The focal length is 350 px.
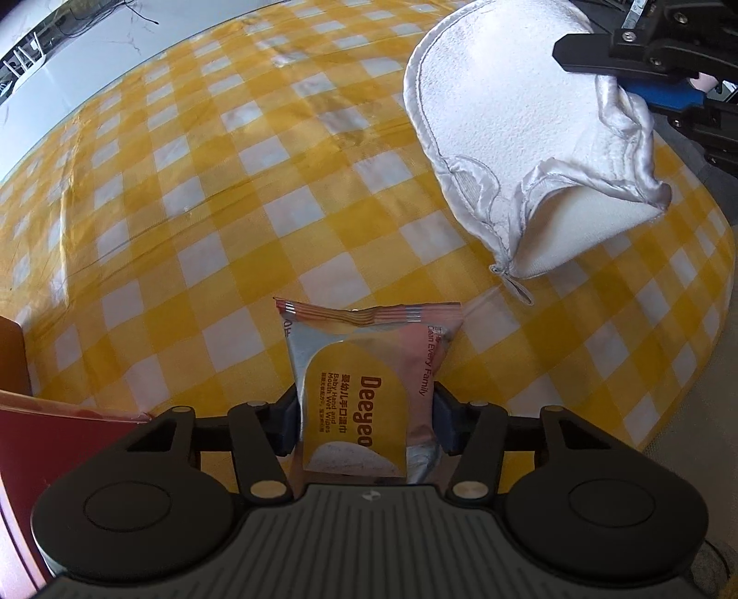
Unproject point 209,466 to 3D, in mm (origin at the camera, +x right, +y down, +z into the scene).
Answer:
(-82, 81, 148)

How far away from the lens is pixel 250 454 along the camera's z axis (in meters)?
0.072

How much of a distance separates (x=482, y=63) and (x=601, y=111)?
7.2cm

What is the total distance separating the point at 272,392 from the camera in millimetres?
165

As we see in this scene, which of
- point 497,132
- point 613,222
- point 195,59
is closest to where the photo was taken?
point 613,222

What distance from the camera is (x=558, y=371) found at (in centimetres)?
16.8

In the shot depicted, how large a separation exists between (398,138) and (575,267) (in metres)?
0.144

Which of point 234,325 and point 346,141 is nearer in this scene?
point 234,325

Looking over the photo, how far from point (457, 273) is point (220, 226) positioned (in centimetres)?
14.3

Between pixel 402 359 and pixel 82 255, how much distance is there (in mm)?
242

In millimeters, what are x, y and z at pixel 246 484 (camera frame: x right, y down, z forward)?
(-25, 36, 61)

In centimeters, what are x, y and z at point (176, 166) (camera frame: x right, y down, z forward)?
(-14.3, -10.4, 21.0)

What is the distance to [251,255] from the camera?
0.615 ft

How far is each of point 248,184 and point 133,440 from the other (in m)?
0.177

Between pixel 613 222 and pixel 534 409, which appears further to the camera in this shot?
pixel 534 409

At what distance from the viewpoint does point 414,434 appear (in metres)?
0.119

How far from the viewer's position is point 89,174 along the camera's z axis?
0.212 m

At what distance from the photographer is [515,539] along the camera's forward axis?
1.80 inches

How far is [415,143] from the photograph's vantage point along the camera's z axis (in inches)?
8.43

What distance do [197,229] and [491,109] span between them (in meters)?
0.181

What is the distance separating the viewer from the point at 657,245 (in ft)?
0.639

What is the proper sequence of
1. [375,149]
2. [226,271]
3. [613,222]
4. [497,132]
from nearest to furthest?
[613,222], [497,132], [226,271], [375,149]

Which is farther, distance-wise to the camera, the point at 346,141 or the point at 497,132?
the point at 346,141
